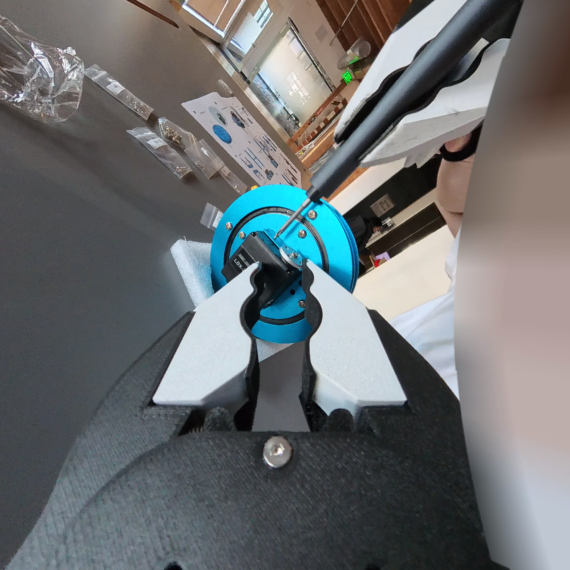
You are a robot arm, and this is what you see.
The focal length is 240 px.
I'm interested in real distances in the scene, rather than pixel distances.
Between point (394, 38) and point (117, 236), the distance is 0.21 meters.
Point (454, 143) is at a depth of 0.18 meters.
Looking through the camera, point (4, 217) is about 0.13 meters away.
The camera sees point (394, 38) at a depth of 0.14 meters.
